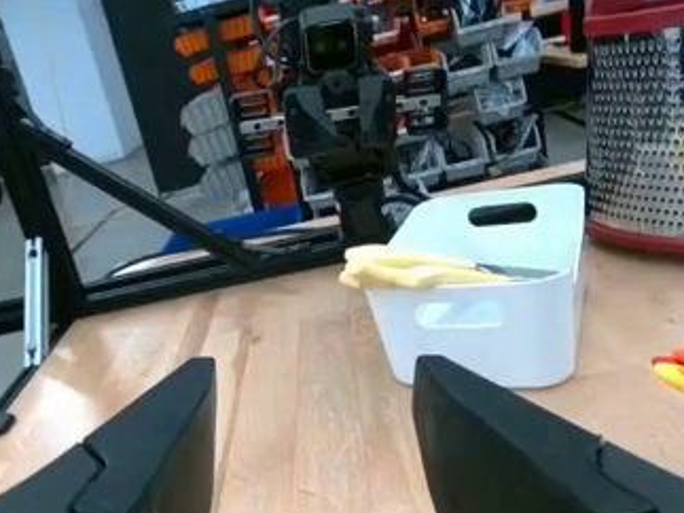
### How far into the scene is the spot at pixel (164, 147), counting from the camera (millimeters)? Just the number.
4075

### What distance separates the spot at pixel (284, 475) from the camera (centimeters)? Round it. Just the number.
44

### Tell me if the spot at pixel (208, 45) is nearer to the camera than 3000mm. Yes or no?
Yes.

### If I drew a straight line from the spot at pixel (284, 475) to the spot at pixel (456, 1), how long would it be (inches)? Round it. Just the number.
77

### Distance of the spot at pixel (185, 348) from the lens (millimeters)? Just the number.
635

